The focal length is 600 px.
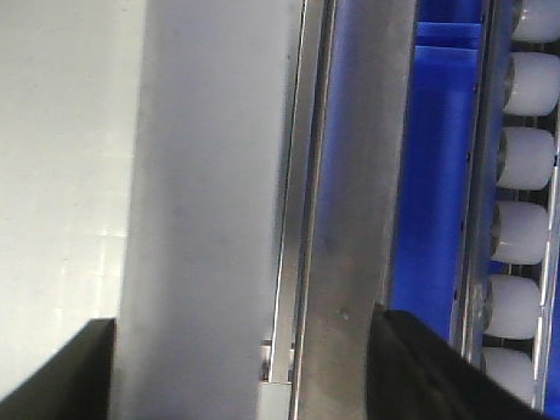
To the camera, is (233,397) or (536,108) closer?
(233,397)

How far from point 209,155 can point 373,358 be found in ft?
0.217

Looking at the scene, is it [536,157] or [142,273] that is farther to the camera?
[536,157]

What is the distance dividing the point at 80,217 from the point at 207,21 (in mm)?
215

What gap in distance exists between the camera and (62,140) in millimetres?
277

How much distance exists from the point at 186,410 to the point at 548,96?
0.265 meters

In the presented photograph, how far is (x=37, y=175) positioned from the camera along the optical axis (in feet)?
0.906

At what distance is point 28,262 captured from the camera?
10.93 inches

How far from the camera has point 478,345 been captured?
0.296 meters

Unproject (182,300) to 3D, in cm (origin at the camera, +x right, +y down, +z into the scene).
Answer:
(-1.4, 1.3, 8.6)

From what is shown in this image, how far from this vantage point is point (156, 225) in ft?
0.271

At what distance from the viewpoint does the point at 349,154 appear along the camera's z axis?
0.259 m

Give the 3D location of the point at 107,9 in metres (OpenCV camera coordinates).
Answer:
(-0.081, -0.094, 0.276)

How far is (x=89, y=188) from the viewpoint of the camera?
0.278 meters

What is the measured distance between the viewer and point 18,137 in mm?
276

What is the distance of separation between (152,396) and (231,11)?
0.185 ft

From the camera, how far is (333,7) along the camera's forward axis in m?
0.262

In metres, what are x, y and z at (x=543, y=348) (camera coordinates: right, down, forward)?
(0.123, 0.065, 0.293)

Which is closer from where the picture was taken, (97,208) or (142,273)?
(142,273)
